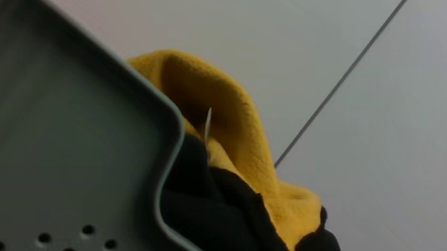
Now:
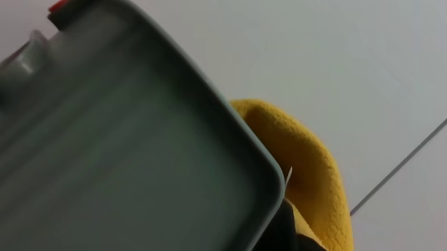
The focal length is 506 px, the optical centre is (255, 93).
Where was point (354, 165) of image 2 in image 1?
[290, 101]
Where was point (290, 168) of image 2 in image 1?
[209, 108]
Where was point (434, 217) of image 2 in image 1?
[370, 137]
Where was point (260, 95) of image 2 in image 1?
[189, 46]
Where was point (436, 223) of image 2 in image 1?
[372, 143]
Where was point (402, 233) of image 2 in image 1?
[342, 156]
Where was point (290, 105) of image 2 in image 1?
[221, 52]
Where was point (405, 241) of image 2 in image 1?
[346, 163]
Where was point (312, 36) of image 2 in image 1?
out of view
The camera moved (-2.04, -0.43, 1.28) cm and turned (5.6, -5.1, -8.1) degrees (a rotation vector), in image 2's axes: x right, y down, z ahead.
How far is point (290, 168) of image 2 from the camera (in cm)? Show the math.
Same point in image 1: (209, 108)
Lens distortion: small
Corrected for the turn = (209, 108) rotated by (-5.6, 5.1, 8.1) degrees = (249, 154)
Disparity in x = 249 − 290 = -41 px
Pixels from centre = 249 − 255 = -6 px
Depth = (focal length × move right − pixels from centre × move ahead) ÷ disparity = (506 × (-2.04) − (-6) × 1.28) ÷ (-41) = (-1032.24 − (-7.68)) ÷ (-41) = -1024.56 ÷ (-41) = 25.0 cm
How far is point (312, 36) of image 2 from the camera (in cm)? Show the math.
Same point in image 1: out of view, so can't triangulate
Depth ≈ 49.1 cm
